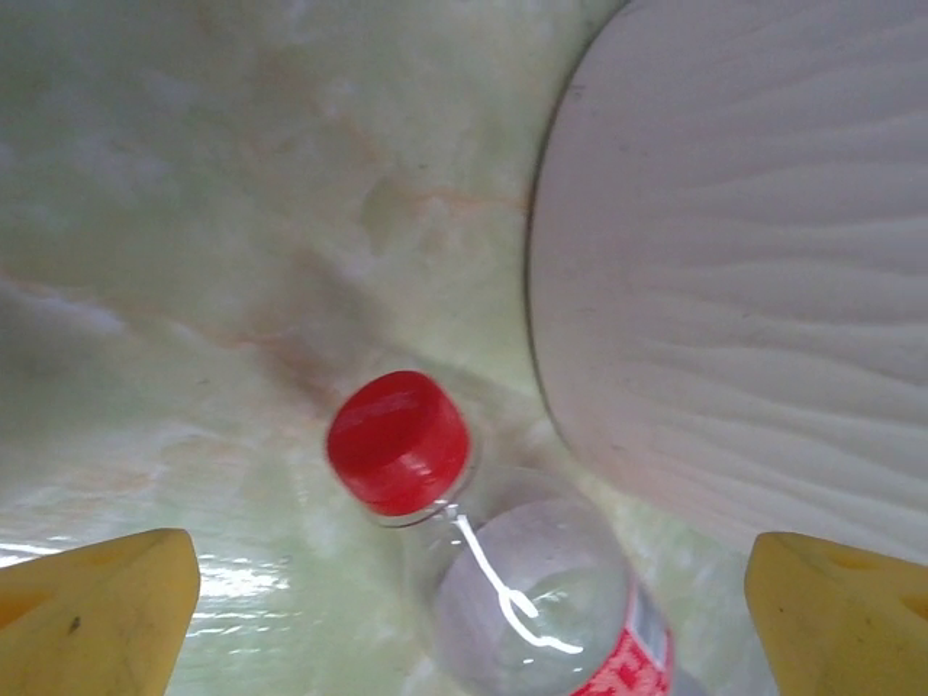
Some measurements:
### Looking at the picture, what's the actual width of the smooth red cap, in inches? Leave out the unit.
1.1

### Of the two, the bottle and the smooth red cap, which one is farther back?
bottle

